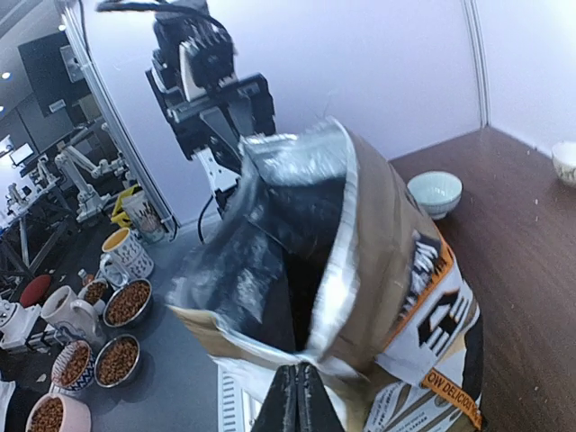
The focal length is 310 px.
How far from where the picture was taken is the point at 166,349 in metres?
0.488

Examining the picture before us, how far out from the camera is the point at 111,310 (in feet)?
1.859

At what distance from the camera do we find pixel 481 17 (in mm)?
623

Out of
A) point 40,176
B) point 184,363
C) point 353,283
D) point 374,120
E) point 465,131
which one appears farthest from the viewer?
point 40,176

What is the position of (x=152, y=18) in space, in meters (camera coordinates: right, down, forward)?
(-0.330, -0.461, 0.565)

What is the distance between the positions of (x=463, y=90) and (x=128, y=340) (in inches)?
42.03

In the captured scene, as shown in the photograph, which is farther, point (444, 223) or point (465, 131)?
point (465, 131)

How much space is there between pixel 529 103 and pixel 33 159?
182.83 inches

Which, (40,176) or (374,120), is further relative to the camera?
(40,176)

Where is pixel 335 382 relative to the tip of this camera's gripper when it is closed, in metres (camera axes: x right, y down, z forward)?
(0.015, 0.011, 0.014)

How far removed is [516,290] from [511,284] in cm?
1.2

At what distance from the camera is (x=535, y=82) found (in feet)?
1.787

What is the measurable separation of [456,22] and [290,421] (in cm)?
96.7

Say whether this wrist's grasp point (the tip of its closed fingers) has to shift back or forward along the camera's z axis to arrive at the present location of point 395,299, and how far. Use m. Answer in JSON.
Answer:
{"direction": "forward", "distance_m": 0.029}

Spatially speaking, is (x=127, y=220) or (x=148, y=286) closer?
(x=148, y=286)

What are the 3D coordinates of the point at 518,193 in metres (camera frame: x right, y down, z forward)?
(0.470, -0.044, 0.515)

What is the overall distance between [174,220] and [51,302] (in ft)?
1.372

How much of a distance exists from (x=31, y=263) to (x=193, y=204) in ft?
11.020

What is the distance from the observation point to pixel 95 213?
118.7cm

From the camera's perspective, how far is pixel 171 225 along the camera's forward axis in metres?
0.829

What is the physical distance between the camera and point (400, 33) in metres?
0.668

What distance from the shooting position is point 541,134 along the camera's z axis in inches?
23.48

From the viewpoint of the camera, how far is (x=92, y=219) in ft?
3.940

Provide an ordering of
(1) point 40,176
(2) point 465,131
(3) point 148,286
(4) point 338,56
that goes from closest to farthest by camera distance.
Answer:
(3) point 148,286 → (4) point 338,56 → (2) point 465,131 → (1) point 40,176

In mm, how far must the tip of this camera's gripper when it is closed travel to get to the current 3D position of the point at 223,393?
377

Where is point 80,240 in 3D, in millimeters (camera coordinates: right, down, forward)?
(-2656, 329, 3181)

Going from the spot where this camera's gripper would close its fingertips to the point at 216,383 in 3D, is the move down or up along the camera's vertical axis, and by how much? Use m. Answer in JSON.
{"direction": "down", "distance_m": 0.203}
